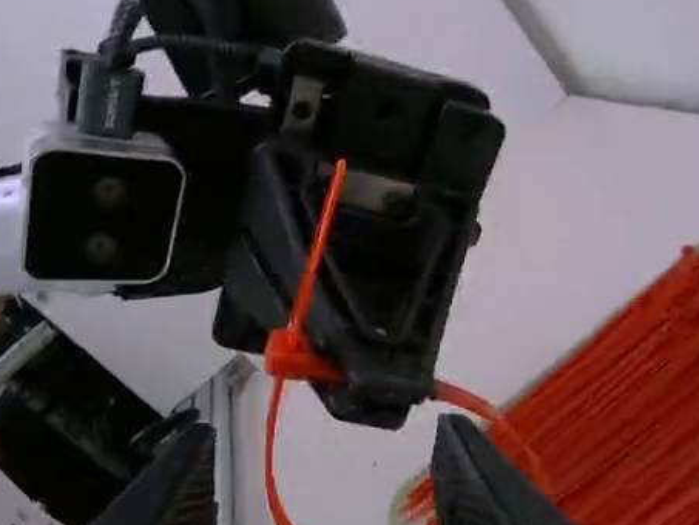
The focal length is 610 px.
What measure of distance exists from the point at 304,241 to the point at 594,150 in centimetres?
68.6

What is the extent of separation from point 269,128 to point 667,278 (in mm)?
431

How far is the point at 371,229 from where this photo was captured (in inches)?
6.49

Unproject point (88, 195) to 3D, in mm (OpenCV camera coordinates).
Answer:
(-72, -18, 162)

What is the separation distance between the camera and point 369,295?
17.0 cm

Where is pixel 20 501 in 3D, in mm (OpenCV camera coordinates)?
(-223, 162, 407)

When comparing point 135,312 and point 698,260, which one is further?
point 135,312

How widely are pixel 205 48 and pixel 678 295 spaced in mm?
425

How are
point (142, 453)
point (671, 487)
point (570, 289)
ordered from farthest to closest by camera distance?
point (142, 453) → point (570, 289) → point (671, 487)

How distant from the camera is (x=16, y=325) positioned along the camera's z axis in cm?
178.0

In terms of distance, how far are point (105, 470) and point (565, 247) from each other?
190.7 centimetres

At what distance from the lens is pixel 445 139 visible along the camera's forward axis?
0.17 meters

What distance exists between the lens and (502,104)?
2.863ft

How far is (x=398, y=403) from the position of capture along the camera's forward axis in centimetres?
11.9

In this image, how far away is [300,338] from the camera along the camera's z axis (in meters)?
0.13

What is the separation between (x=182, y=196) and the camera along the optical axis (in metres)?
0.17

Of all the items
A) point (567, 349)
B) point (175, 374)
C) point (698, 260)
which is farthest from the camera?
point (175, 374)

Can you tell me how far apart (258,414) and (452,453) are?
0.77 meters

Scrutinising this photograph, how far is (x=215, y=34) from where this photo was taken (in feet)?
0.74

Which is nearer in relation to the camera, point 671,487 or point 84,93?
point 84,93

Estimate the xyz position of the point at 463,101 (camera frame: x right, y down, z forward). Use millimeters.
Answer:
(33, -47, 175)

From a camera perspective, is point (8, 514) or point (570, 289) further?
point (570, 289)

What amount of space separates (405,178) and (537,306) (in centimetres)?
47.0
